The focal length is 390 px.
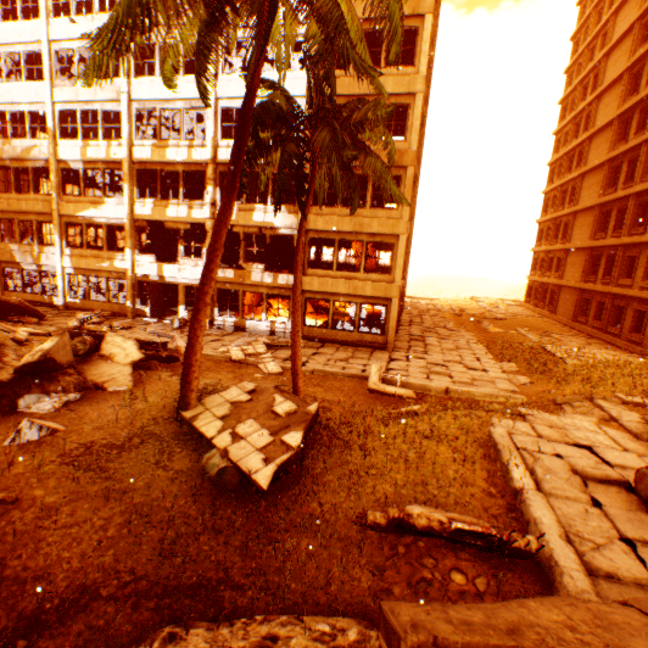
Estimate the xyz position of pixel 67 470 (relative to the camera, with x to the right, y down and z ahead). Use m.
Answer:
(-4.84, 2.77, 7.07)

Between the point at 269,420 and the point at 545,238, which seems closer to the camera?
the point at 269,420

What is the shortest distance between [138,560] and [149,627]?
1.21 meters

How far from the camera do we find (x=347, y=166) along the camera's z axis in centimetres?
981

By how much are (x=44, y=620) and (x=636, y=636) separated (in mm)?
6194

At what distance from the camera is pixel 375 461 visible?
7684 mm

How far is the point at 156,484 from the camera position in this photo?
7167 millimetres

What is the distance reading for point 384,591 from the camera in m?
5.03

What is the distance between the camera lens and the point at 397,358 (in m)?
18.2

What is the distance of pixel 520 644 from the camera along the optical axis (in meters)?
3.09

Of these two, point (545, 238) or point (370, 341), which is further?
point (545, 238)

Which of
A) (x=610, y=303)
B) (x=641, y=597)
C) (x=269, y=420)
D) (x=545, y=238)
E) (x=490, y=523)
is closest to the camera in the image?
(x=641, y=597)

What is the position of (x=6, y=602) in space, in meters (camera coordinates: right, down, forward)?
(-3.95, 3.46, 4.57)

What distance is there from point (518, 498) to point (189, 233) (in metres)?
25.9

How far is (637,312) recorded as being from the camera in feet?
78.1

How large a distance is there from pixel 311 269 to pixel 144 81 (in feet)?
43.1

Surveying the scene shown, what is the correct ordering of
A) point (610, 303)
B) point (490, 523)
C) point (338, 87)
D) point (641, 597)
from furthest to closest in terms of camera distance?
point (610, 303)
point (338, 87)
point (490, 523)
point (641, 597)

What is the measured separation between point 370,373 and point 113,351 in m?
8.68

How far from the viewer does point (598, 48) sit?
34.8m

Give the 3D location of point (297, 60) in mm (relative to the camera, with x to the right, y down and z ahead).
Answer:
(-1512, -14666, 22230)

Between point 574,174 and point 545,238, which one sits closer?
point 574,174

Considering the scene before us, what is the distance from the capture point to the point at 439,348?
2072 centimetres

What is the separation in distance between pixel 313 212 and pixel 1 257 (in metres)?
20.4
